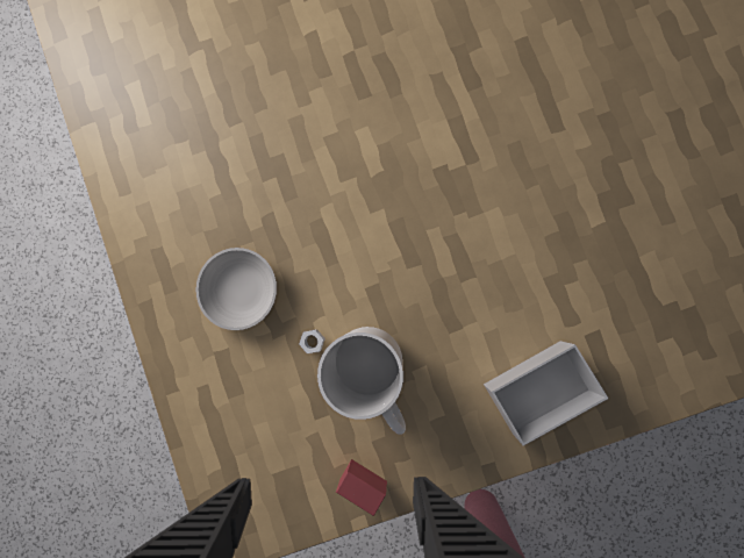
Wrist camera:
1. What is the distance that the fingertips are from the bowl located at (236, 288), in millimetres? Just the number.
397
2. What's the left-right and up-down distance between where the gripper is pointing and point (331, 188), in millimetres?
left by 25, up by 104
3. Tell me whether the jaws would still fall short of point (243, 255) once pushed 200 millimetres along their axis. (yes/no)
yes
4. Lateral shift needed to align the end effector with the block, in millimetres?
right by 11
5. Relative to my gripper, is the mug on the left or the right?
right
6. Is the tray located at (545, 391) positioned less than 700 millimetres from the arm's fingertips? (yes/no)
yes
